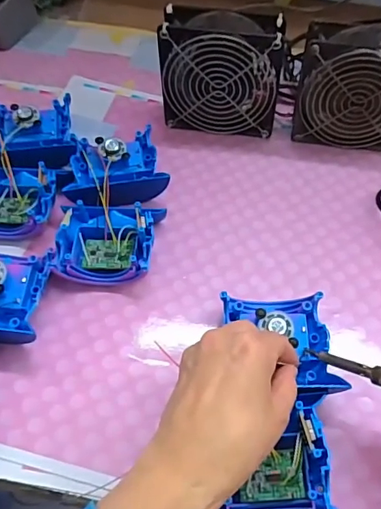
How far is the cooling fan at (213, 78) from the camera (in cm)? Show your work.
Endpoints: (221, 9), (221, 134)
Physical span ≈ 13.1 cm
Span in pixels = 134 − 9 = 125 px
Focal length ≈ 470 px
Depth = focal length × physical span / span in pixels = 470 × 13.1 / 125 = 49.3 cm
